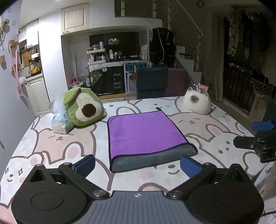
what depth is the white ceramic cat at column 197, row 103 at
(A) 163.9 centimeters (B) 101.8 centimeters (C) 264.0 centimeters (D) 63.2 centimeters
(D)
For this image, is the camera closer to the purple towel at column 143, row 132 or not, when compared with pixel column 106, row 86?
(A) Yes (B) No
(A)
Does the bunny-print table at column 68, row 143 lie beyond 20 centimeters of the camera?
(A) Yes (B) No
(A)
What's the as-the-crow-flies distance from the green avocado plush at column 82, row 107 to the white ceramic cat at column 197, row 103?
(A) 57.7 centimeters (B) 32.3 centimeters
(A)
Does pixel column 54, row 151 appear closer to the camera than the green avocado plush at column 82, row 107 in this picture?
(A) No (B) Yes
(B)
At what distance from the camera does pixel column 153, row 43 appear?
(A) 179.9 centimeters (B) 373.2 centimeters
(A)
